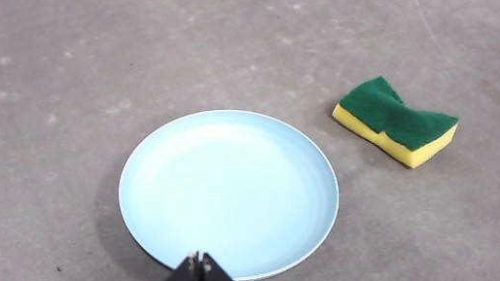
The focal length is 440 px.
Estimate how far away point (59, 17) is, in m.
0.648
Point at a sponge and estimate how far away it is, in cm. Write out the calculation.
Position in the image: (410, 134)
Endpoints: (347, 95), (442, 147)
Size in the image = √((442 - 347)² + (147 - 95)²) = 108 px
Physical size ≈ 10.7 cm
Distance from the camera = focal length × physical size / size in the image = 440 × 10.7 / 108 = 43.6 cm
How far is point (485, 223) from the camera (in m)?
0.408
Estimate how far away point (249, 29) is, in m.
0.618
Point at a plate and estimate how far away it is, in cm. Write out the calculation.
Position in the image: (232, 185)
Endpoints: (121, 171), (336, 214)
Size in the image = √((336 - 121)² + (214 - 171)²) = 219 px
Physical size ≈ 20.0 cm
Distance from the camera = focal length × physical size / size in the image = 440 × 20.0 / 219 = 40.2 cm
